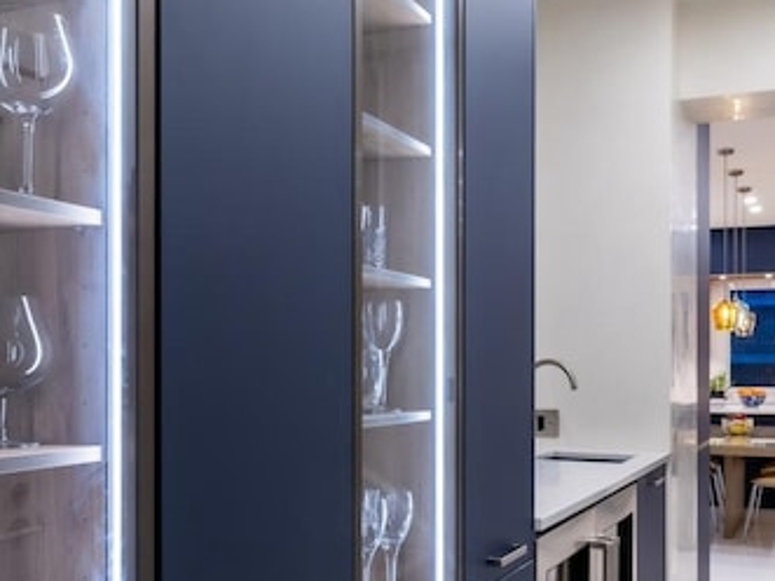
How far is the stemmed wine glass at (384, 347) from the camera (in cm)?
175.8
